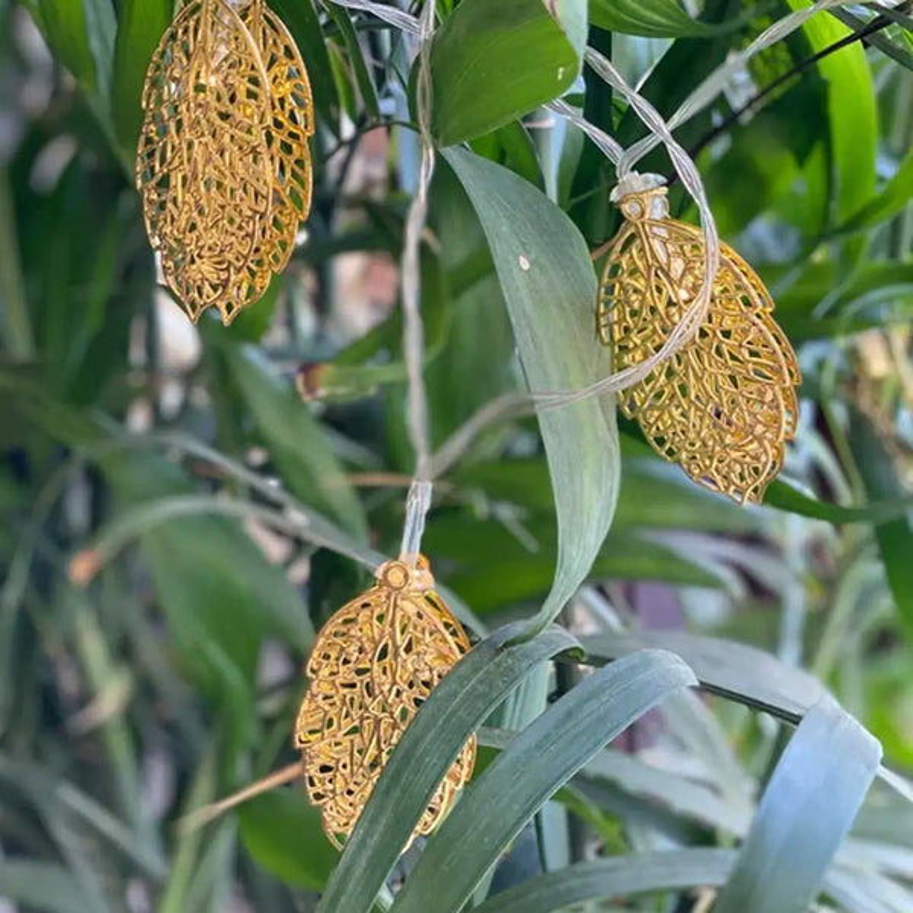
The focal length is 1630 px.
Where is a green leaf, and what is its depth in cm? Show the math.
Location: (554, 355)
Edge pixels: (508, 172), (586, 574)
Apparent span = √((586 - 508)² + (574 - 172)²) = 409 px
Real span ≈ 7.5 cm
Distance from the camera = focal length · real span / apparent span = 1630 · 7.5 / 409 = 29.9 cm
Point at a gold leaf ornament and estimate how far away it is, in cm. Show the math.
Location: (714, 367)
Edge pixels: (623, 184), (760, 498)
Apparent span = √((760 - 623)² + (498 - 184)²) = 343 px
Real span ≈ 6.4 cm
Distance from the camera = focal length · real span / apparent span = 1630 · 6.4 / 343 = 30.4 cm
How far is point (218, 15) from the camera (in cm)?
30.6
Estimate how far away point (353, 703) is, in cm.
31.5
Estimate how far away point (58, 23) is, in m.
0.369
